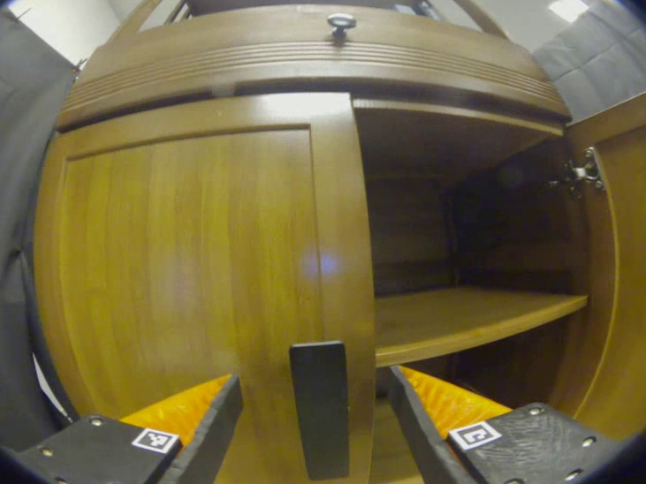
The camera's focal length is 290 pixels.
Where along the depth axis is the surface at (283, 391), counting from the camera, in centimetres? About 17.9 centimetres.
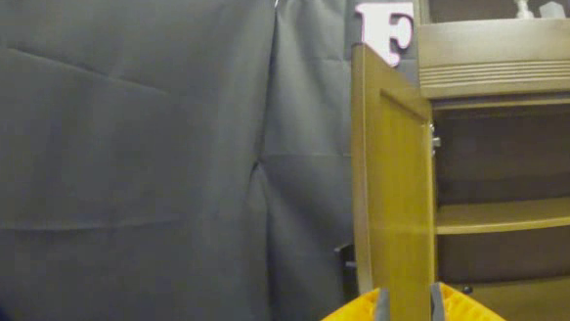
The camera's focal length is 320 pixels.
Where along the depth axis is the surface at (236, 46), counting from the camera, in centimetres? About 117.1 centimetres.
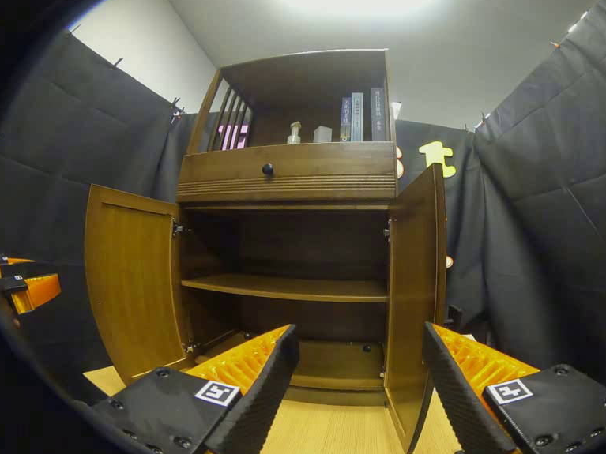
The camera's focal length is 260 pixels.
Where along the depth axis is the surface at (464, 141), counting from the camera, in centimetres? About 128.7 centimetres.
